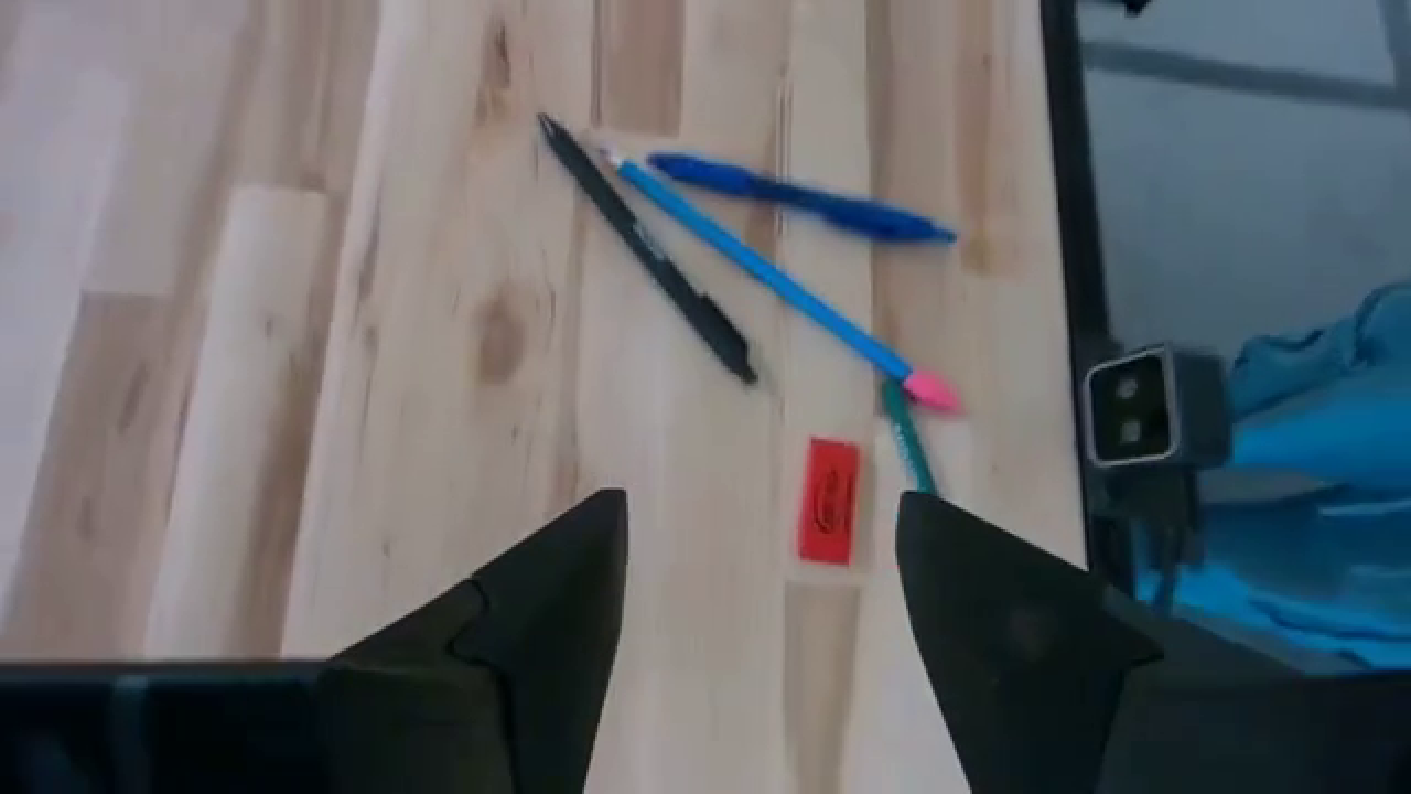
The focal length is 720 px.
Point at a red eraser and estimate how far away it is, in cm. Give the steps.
Pixel: (832, 501)
Opposite edges: (823, 564), (837, 439)
Size in the image = √((837 - 823)² + (564 - 439)²) = 126 px
Physical size ≈ 5.1 cm
Depth = focal length × physical size / size in the image = 720 × 5.1 / 126 = 29.1 cm
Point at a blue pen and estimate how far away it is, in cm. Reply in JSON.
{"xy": [805, 201], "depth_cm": 31.3}
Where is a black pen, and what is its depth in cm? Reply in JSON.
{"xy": [651, 248], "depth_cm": 29.6}
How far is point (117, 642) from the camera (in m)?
0.242
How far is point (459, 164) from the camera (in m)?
0.296
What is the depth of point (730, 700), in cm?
26.9
